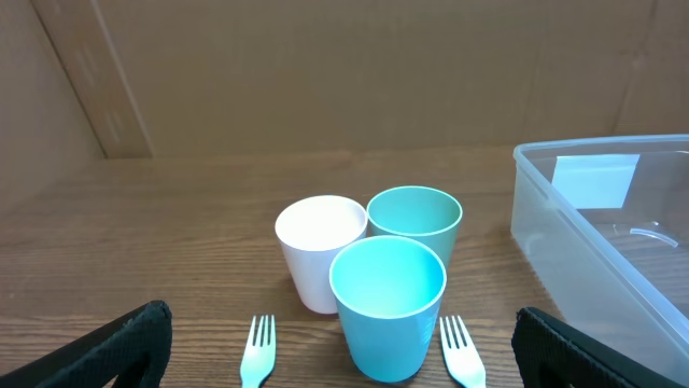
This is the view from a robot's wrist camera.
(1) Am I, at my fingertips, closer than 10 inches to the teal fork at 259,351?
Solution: yes
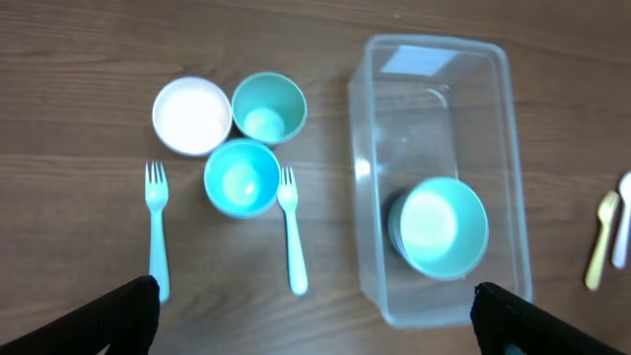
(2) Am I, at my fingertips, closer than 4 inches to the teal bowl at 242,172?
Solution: no
